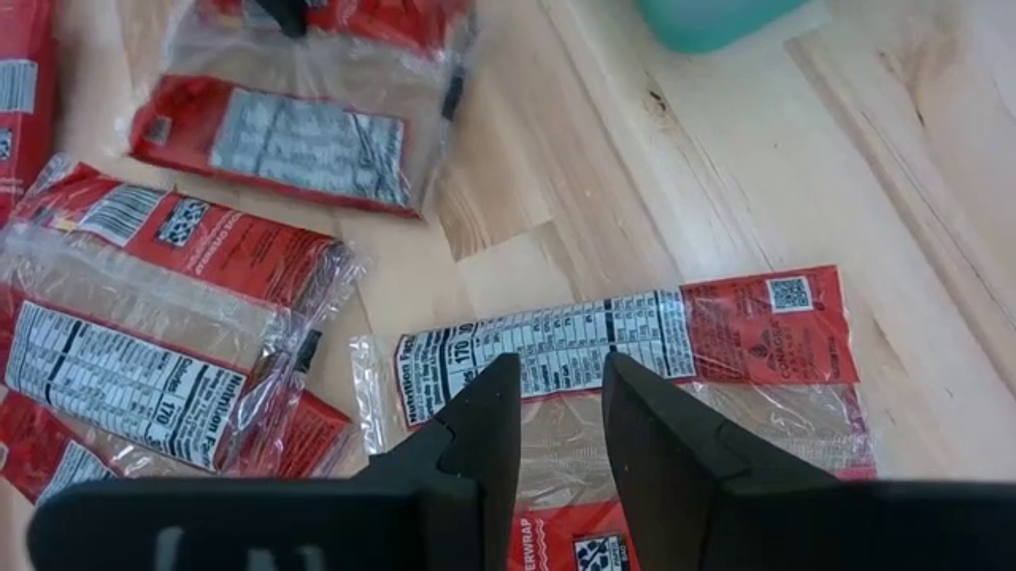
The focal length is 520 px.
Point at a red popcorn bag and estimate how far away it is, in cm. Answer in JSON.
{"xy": [170, 292], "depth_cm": 19.7}
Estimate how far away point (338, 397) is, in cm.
21.0
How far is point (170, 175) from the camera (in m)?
0.259
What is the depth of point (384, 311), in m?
0.215
